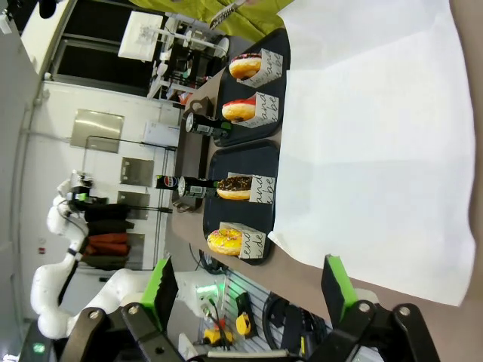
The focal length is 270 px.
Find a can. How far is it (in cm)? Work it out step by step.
Location: (198, 124)
Endpoints: (186, 121), (230, 131)
Size in pixels = sqrt((230 - 186)^2 + (131 - 121)^2) = 45 px
Physical size ≈ 12.1 cm
Distance from the camera = focal length * physical size / size in pixels = 270 * 12.1 / 45 = 72.6 cm
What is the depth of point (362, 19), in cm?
34.9
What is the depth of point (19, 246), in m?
3.07
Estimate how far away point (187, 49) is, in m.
2.55
